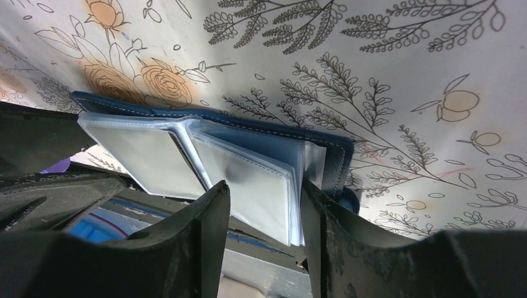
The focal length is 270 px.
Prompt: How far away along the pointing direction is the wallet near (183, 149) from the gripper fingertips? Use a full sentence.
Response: For the fingertips to be even with the wallet near (183, 149), the arm must advance 1.7 cm.

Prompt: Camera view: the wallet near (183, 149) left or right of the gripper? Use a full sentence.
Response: Relative to my fingers, the wallet near (183, 149) is on my left.

